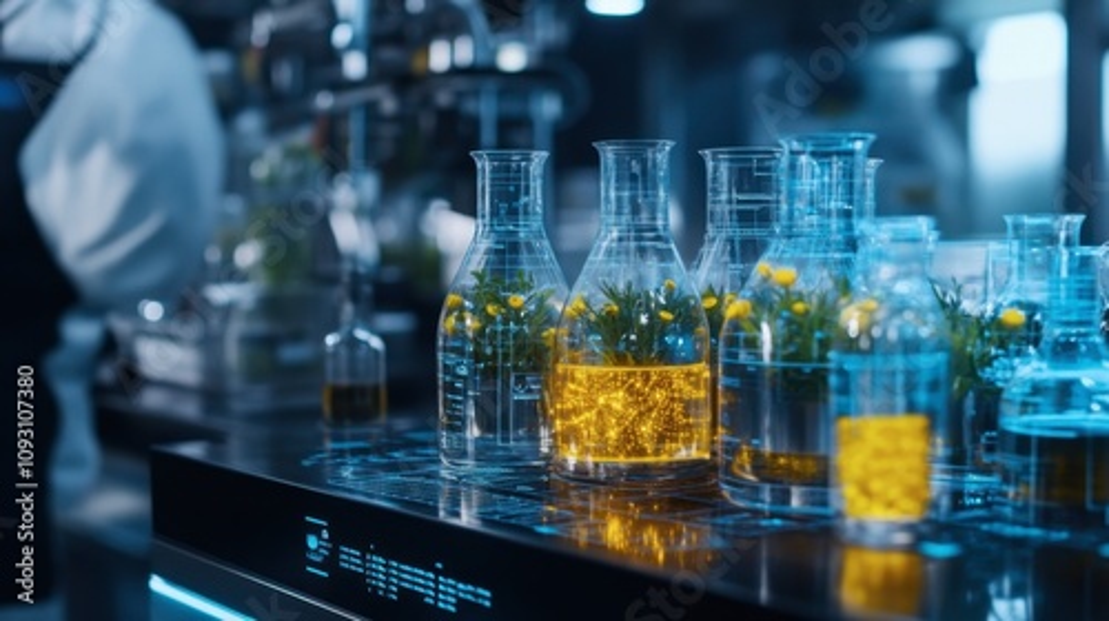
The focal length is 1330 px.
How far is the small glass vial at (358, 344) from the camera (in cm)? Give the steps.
Endpoints: (349, 266), (349, 424)
Real size ~ 16.9 cm
Size in the image = 424 - 266 = 158 px
Depth = focal length * real size / size in the image = 1330 * 16.9 / 158 = 142.3 cm
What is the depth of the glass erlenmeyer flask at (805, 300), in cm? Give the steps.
Endpoints: (805, 135), (774, 511)
Real size ~ 25.1 cm
Size in the image = sqrt((805 - 774)**2 + (511 - 135)**2) = 377 px
Depth = focal length * real size / size in the image = 1330 * 25.1 / 377 = 88.5 cm
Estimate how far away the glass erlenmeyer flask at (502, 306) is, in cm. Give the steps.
Endpoints: (522, 150), (484, 463)
Real size ~ 25.5 cm
Size in the image = sqrt((522 - 484)**2 + (463 - 150)**2) = 315 px
Depth = focal length * real size / size in the image = 1330 * 25.5 / 315 = 107.7 cm
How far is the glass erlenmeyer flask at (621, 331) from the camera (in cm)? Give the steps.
Endpoints: (625, 141), (636, 483)
Real size ~ 25.0 cm
Size in the image = sqrt((636 - 625)**2 + (483 - 141)**2) = 342 px
Depth = focal length * real size / size in the image = 1330 * 25.0 / 342 = 97.2 cm
